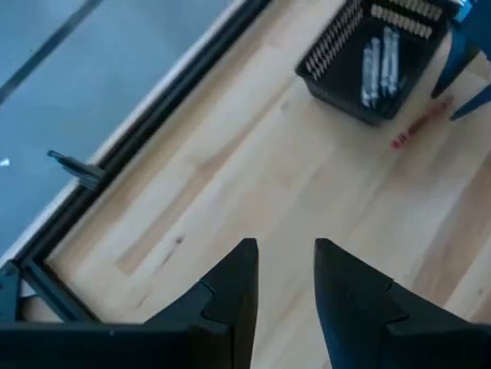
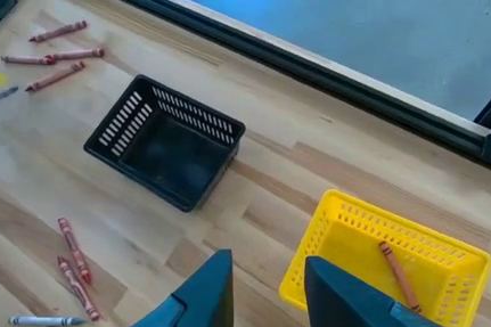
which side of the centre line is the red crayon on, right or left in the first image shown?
Right.
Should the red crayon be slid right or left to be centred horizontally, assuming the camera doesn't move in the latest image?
Right.
